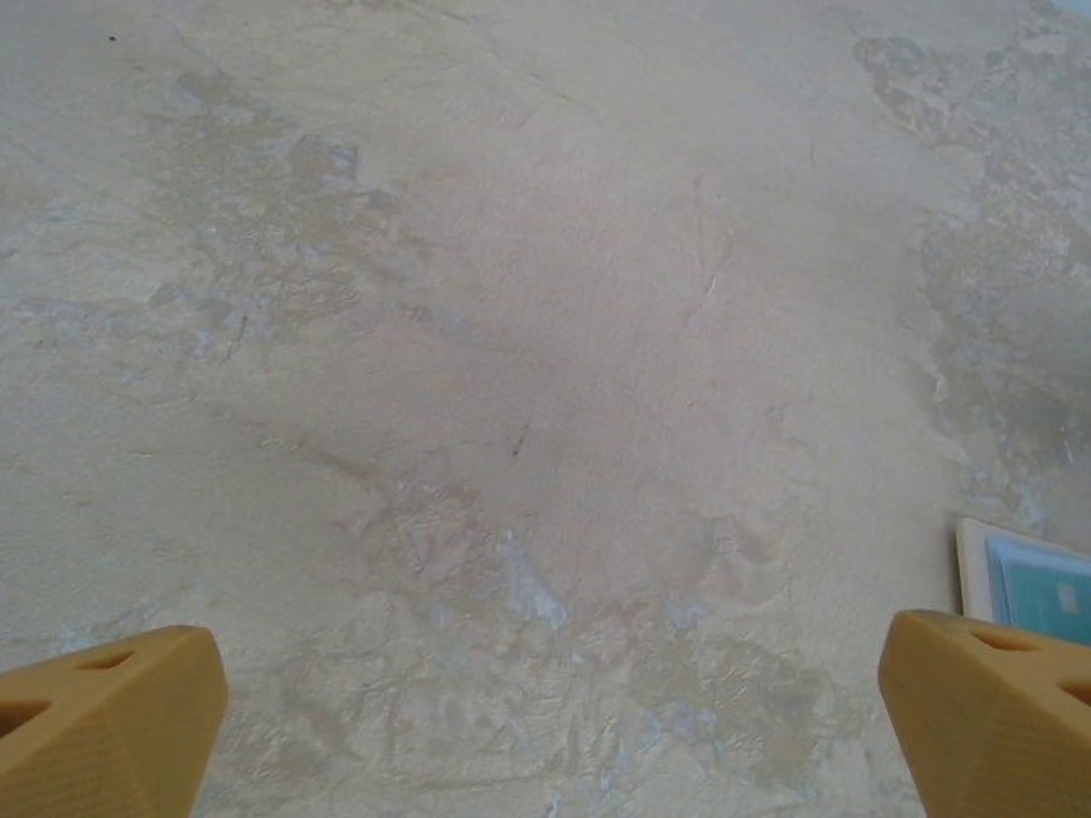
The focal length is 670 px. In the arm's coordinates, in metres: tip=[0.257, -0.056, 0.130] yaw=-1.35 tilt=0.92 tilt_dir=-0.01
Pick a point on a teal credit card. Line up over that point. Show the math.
Teal credit card: at (1040, 583)
Spot straight below the gripper: (428, 680)
Error right in the image ≈ 0.234 m
Error up in the image ≈ 0.037 m
Image right, in the arm's axes = (cos(yaw), sin(yaw)) = (cos(-1.35), sin(-1.35)) = (0.219, -0.976)
Image up, in the arm's axes = (-sin(yaw), cos(yaw)) = (0.976, 0.219)
Move = error right × image right + error up × image up = 0.234 × (0.219, -0.976) + 0.037 × (0.976, 0.219) = (0.087, -0.220) m
New position = tip + move = (0.257, -0.056) + (0.087, -0.220) = (0.344, -0.276) m
Length of the move = √(0.087² + (-0.220)²) = 0.237 m
Lined up before the move (within 0.02 m)? 0.237 ≥ 0.02, so no
